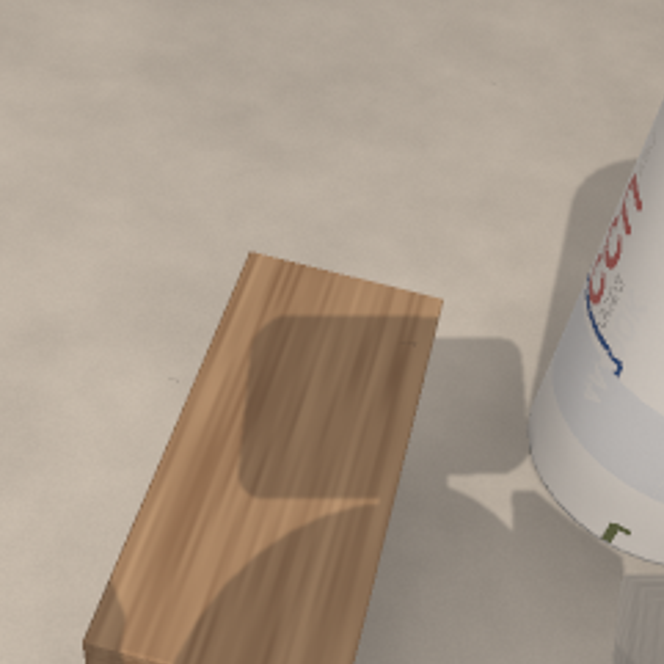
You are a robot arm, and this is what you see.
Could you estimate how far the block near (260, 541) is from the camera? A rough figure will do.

18 cm.

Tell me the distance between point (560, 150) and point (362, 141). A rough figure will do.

7 cm.

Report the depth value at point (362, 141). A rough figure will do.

37 cm.

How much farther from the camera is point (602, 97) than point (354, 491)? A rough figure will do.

21 cm.

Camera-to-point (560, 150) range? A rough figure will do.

38 cm.

